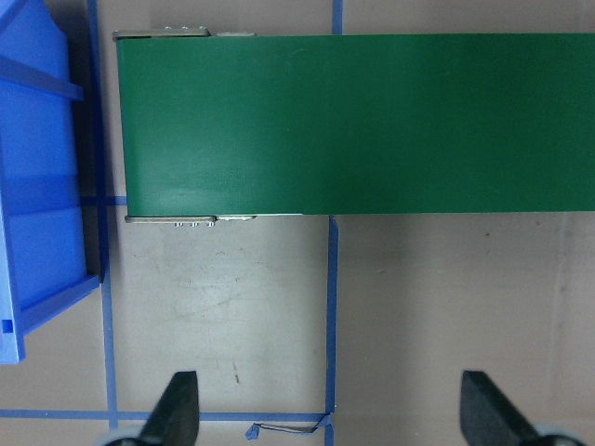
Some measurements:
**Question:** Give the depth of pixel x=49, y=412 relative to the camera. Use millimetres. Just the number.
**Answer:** 475

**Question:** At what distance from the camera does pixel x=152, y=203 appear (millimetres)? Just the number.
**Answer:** 376

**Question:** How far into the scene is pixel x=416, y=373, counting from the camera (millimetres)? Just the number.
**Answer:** 470

